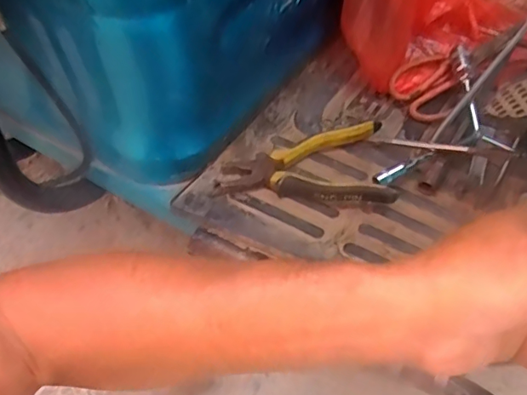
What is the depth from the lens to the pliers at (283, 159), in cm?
57.2
